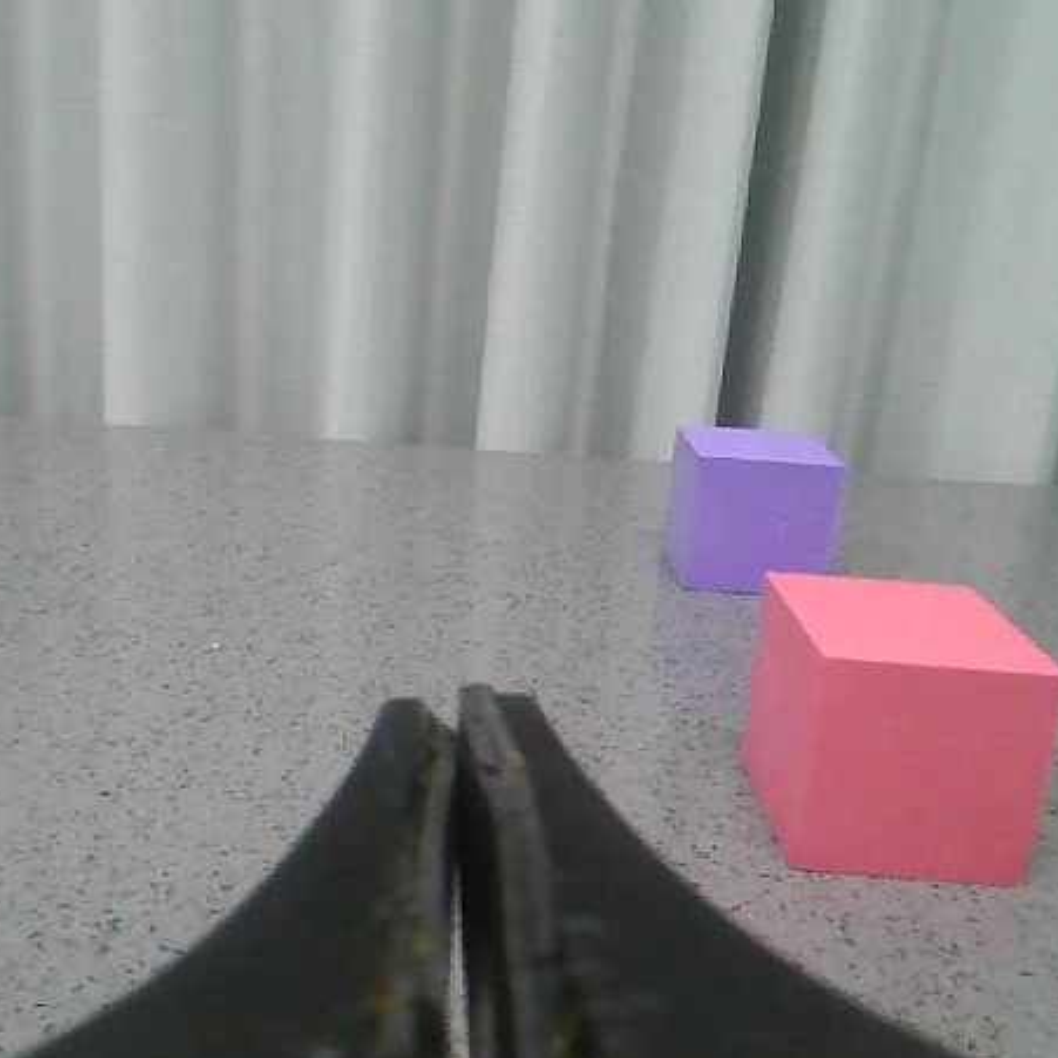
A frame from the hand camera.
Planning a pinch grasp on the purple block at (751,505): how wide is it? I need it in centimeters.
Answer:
In reality, the purple block at (751,505) is 7.6 cm wide.
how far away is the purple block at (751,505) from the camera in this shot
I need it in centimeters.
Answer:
The distance from the camera to the purple block at (751,505) is 47.8 cm.
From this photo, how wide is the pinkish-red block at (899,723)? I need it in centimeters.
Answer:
The true width of the pinkish-red block at (899,723) is 8.3 cm.
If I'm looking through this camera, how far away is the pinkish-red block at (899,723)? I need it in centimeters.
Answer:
The pinkish-red block at (899,723) appears at a camera distance of 28.5 cm.
